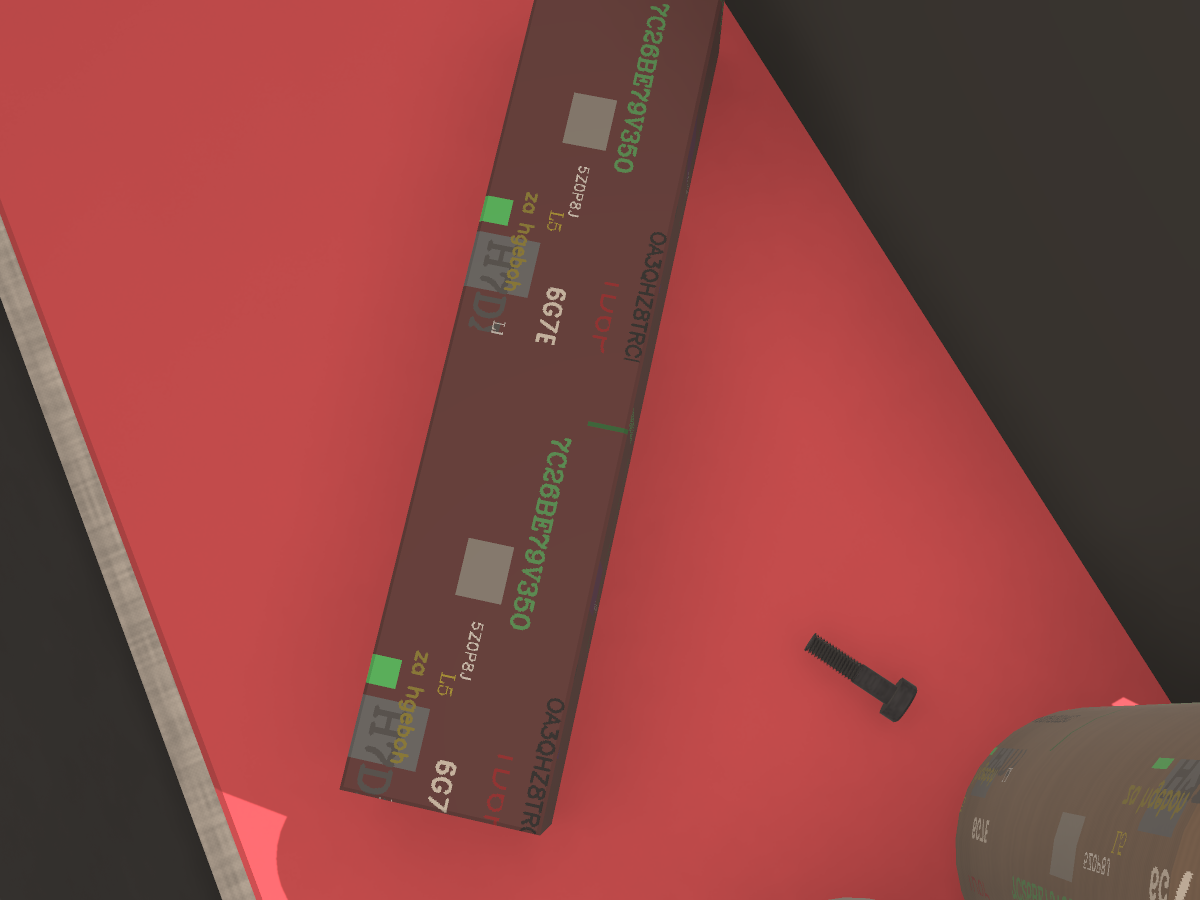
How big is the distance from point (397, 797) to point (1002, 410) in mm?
158

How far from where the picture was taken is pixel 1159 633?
0.293 metres

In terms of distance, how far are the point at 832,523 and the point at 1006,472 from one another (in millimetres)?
42

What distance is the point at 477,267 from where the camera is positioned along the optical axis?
11.67 inches

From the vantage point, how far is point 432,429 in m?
0.290

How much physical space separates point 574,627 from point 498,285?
0.247 feet

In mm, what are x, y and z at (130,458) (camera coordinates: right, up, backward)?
(-112, -2, -327)

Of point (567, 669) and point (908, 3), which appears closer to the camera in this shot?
point (908, 3)

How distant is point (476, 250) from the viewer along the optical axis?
0.975 feet

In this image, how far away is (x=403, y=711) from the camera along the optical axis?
0.913ft

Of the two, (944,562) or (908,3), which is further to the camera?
(944,562)

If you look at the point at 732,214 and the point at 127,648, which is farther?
the point at 127,648

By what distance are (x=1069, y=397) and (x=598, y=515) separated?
98 millimetres

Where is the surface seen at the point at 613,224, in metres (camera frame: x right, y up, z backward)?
(0.003, 0.049, -0.297)

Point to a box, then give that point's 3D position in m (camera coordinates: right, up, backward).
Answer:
(537, 414), at (-0.013, 0.007, -0.289)

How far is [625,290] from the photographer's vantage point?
11.58 inches

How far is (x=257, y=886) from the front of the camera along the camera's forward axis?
307 mm

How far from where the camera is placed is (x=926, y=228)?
0.977 feet
